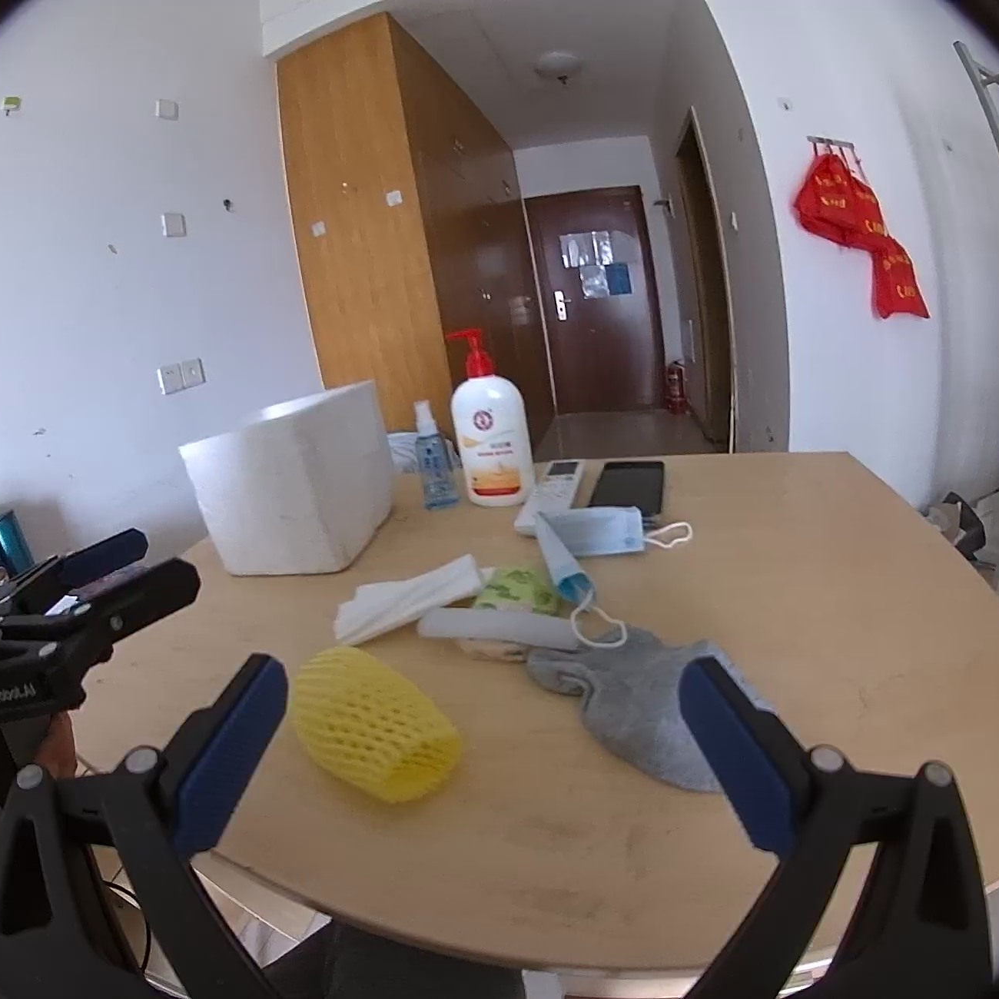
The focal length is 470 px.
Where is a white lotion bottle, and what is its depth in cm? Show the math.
Position in the image: (487, 407)
Edge pixels: (474, 329), (503, 505)
Span in the image = √((503 - 474)² + (505 - 329)²) = 178 px
Real span ≈ 19.7 cm
Distance from the camera = focal length × real span / span in the image = 470 × 19.7 / 178 = 52.0 cm
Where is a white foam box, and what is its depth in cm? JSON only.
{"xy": [290, 490], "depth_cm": 41.6}
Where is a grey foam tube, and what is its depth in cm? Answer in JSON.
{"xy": [529, 629], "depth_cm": 28.6}
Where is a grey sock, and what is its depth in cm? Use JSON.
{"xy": [628, 688], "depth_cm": 23.0}
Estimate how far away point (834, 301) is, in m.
1.138
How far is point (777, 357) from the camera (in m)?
1.405
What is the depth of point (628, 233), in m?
3.330
